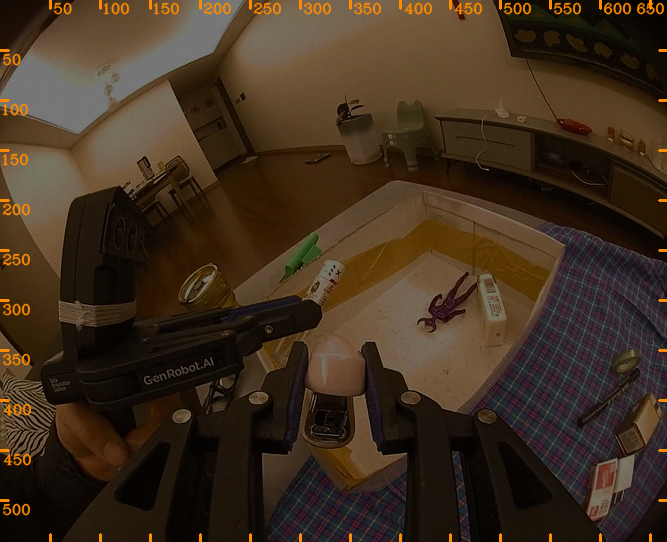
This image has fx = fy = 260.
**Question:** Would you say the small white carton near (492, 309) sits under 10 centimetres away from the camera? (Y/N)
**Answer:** N.

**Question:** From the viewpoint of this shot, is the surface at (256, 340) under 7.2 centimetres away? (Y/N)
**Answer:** N.

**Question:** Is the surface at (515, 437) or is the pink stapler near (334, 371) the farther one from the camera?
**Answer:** The pink stapler near (334, 371).

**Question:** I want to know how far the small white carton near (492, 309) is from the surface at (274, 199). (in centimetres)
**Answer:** Around 227 centimetres.

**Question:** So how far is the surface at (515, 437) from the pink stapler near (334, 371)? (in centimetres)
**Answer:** Around 7 centimetres.

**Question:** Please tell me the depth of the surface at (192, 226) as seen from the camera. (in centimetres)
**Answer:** Around 270 centimetres.

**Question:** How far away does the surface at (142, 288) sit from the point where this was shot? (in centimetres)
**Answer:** Around 201 centimetres.

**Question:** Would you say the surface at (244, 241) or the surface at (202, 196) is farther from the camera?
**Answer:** The surface at (202, 196).

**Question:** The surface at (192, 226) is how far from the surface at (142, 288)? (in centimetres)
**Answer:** Around 103 centimetres.

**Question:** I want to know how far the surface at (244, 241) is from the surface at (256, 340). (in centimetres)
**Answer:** Around 184 centimetres.

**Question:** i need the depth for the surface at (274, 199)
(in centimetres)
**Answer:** Around 225 centimetres.

